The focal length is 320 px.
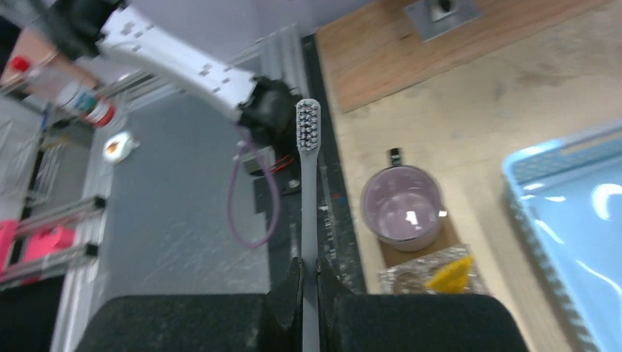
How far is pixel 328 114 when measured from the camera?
0.586 m

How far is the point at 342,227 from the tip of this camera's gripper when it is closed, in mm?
353

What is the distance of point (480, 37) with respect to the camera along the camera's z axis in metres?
0.513

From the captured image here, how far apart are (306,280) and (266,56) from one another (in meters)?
0.669

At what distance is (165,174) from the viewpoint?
0.676 m

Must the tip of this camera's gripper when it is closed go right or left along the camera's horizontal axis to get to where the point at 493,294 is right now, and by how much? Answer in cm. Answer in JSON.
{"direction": "right", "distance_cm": 2.2}

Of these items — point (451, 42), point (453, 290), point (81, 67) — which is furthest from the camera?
point (81, 67)

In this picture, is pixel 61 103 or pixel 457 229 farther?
pixel 61 103

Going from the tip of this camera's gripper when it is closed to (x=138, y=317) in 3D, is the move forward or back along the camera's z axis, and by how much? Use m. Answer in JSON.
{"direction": "back", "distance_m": 0.113}

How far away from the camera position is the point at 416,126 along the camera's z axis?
1.670 ft

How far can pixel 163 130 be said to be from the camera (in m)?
0.736

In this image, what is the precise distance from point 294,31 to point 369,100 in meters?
0.277

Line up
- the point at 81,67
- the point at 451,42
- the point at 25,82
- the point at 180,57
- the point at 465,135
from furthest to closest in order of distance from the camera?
the point at 81,67
the point at 25,82
the point at 451,42
the point at 465,135
the point at 180,57

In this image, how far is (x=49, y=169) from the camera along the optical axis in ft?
7.288

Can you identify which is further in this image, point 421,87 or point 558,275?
point 421,87

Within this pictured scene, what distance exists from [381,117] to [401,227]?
0.205 m

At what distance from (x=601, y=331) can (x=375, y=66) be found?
0.477 metres

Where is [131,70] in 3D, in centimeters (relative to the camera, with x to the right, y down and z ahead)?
(-50.5, -29.8, 86.1)

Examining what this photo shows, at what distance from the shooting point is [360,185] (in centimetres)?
50.7

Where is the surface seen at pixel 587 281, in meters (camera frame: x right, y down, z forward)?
(0.307, 0.115, 0.356)

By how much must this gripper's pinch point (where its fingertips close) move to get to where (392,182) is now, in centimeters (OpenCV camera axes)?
(9.6, -3.3, 24.9)

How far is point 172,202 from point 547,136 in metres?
0.650

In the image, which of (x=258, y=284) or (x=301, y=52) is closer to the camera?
(x=258, y=284)

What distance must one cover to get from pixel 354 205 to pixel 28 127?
2818 mm

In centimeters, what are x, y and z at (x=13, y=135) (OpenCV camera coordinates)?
(-209.5, -30.9, 217.7)

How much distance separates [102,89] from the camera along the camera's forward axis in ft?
2.891

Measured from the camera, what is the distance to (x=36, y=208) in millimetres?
2110
